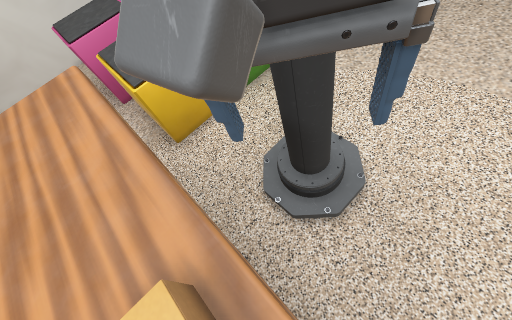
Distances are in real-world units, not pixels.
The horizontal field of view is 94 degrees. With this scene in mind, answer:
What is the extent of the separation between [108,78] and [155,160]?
1603 mm

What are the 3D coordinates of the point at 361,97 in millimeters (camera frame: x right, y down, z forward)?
(579, -343, 1322)

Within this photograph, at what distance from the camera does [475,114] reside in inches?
44.05

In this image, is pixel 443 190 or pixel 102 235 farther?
pixel 443 190

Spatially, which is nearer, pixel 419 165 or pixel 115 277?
pixel 115 277

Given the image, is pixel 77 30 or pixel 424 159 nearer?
pixel 424 159

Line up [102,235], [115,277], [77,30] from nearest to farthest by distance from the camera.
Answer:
[115,277]
[102,235]
[77,30]

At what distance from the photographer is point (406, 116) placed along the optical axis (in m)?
1.196

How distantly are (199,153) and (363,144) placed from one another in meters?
0.872

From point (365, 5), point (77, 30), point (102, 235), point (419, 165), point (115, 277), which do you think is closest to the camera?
point (365, 5)

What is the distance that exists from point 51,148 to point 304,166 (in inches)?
30.04

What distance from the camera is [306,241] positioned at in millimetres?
999

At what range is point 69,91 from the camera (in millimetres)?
531

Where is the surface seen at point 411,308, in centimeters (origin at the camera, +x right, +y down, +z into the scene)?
(52.5, 50.1, 81.2)

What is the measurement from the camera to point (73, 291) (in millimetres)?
286

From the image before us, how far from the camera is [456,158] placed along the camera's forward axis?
3.395 ft

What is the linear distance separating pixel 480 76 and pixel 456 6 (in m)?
0.641

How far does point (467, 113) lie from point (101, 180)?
1.468 metres

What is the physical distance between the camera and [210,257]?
0.886ft

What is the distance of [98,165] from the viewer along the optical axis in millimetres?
388

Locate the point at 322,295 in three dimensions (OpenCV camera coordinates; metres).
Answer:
(0.246, 0.500, 0.889)

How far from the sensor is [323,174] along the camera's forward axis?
98.5cm

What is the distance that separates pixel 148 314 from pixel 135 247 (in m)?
0.123
